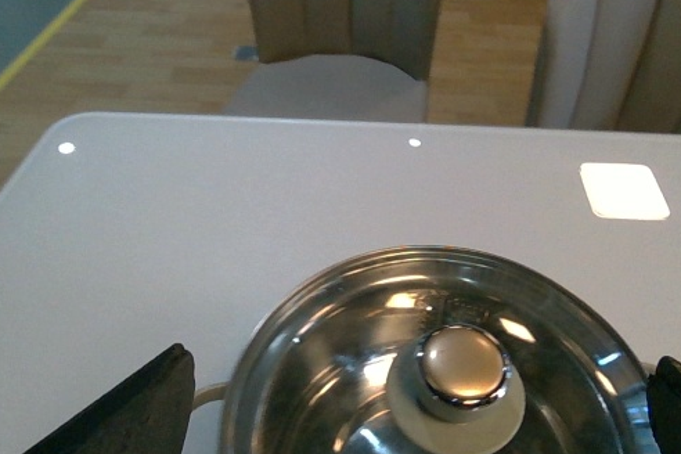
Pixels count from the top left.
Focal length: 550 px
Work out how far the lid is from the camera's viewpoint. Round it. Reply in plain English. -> Seen from the camera, the lid lies at a depth of 26 cm.
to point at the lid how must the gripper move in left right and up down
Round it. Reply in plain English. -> Depth aside, aligning with the lid needs a move of 2 cm right and 13 cm down.
